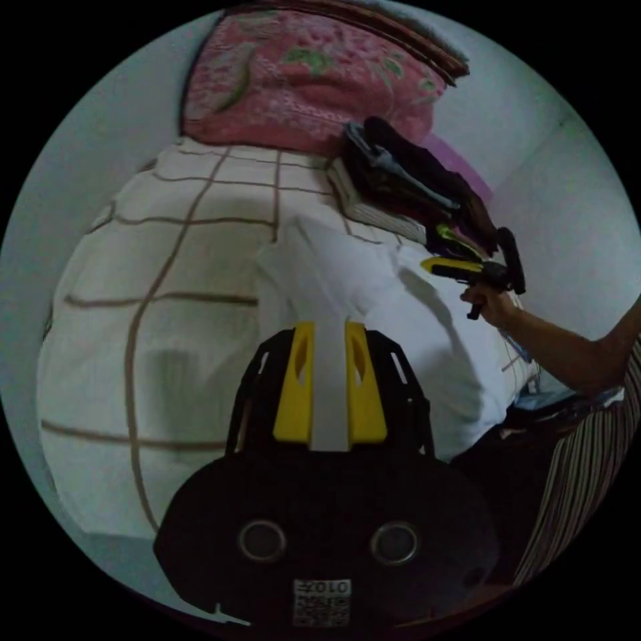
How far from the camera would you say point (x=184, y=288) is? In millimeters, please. 226 mm
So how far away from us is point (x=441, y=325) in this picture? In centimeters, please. 39.5 cm
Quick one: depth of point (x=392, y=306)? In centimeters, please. 35.2 cm
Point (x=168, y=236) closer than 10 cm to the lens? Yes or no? no
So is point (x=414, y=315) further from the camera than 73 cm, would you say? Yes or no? no
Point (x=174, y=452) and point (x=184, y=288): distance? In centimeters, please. 22.0 cm
